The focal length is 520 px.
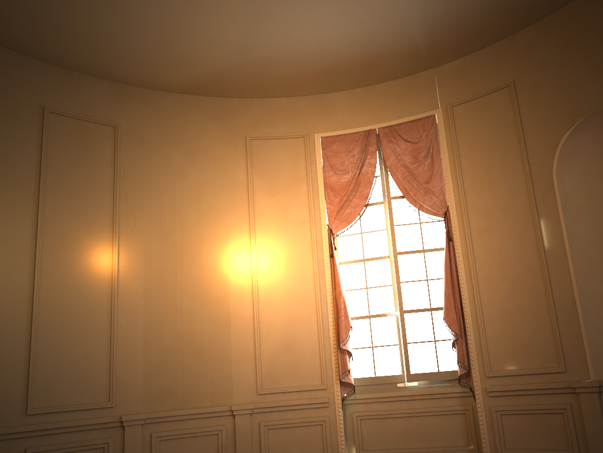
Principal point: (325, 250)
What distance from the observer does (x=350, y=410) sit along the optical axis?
17.9ft

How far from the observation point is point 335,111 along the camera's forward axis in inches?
235

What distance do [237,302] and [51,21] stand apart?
120 inches

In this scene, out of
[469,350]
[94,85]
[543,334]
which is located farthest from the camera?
[94,85]

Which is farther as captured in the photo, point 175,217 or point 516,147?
point 175,217

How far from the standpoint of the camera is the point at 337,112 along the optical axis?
19.6 feet

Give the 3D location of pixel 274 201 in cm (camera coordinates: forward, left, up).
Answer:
(574, 56, 54)

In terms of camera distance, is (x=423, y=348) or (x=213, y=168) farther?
(x=213, y=168)

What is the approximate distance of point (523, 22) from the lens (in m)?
5.07

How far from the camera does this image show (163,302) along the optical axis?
5.18 metres

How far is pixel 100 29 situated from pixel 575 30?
430 centimetres

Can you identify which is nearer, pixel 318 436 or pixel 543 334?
pixel 543 334

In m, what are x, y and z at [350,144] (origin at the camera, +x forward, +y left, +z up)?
(5.82, -0.28, 1.18)

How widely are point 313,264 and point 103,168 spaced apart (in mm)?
2328

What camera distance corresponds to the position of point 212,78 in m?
5.58

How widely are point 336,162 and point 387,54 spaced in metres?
1.24

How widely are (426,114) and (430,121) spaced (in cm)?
8

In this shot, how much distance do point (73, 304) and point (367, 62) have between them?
3.77m

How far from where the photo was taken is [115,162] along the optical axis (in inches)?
208

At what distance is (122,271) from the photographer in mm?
5067

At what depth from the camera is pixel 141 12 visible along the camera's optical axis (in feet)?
14.8

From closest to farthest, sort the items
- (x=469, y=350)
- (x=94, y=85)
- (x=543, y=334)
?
1. (x=543, y=334)
2. (x=469, y=350)
3. (x=94, y=85)

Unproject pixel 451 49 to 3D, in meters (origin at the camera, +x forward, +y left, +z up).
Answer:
(5.40, -1.30, 2.08)
